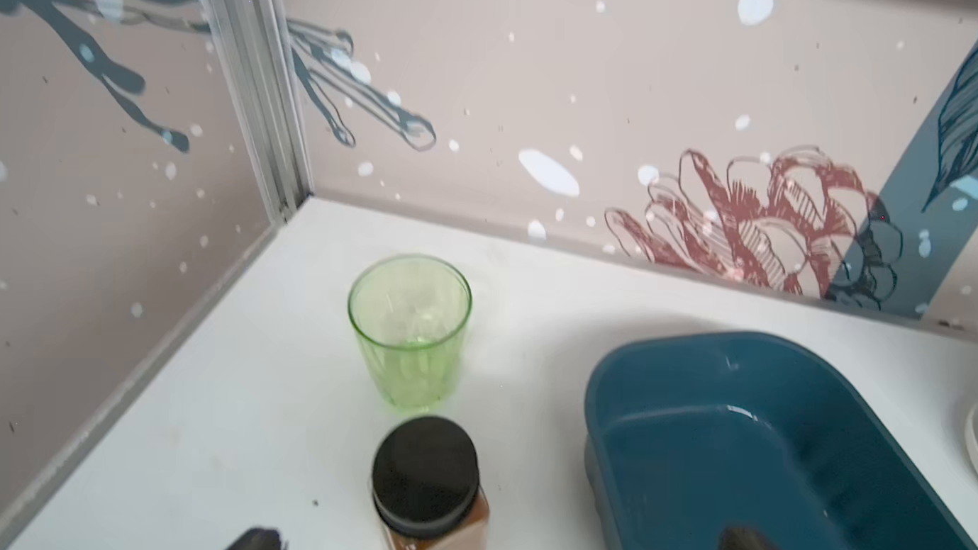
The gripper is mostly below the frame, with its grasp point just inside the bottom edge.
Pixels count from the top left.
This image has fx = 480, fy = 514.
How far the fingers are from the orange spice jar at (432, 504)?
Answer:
9.3 cm in a straight line.
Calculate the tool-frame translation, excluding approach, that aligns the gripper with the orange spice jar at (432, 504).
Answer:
Move 2.6 cm to the left and 6.5 cm down.
